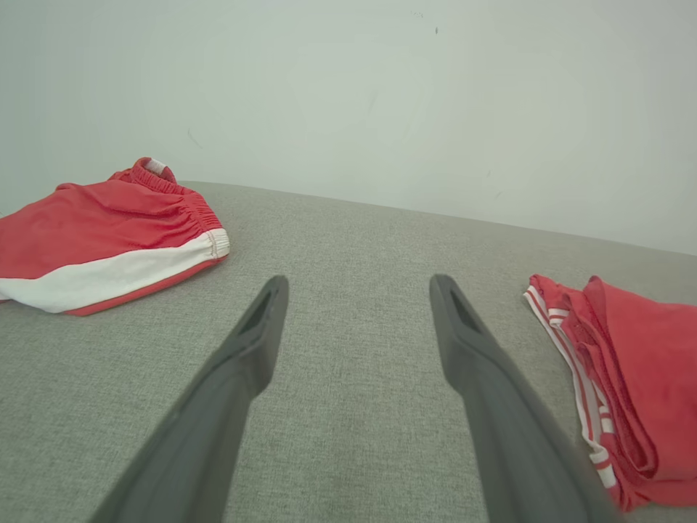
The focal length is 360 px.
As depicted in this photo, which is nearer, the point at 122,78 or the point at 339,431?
the point at 339,431

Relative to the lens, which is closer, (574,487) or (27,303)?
(574,487)

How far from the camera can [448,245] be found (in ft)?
1.298

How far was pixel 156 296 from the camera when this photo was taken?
0.886ft

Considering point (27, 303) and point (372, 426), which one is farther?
point (27, 303)

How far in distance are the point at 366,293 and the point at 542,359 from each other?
5.74 inches

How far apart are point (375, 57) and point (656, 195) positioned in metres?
0.589

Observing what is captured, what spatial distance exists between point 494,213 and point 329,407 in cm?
58.5

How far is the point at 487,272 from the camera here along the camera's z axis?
35.2 centimetres

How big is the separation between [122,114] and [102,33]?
0.122m

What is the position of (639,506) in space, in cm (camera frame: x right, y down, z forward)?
(16.3, 13.8, 18.0)

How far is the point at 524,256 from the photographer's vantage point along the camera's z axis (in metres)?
0.396

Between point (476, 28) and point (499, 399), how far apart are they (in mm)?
643

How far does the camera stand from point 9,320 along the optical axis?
0.241 m

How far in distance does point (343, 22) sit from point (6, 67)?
584 mm

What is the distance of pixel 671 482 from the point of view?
18.3 centimetres

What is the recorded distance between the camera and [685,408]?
0.683ft

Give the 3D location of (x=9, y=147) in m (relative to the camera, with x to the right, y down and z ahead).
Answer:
(-0.641, -0.217, 0.653)

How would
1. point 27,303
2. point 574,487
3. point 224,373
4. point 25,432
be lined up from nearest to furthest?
point 574,487 → point 224,373 → point 25,432 → point 27,303

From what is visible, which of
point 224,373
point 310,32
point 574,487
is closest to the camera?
point 574,487

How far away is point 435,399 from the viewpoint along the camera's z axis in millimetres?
222

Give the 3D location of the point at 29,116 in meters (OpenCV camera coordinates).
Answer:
(-0.576, -0.262, 0.628)

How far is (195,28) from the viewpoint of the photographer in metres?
0.562
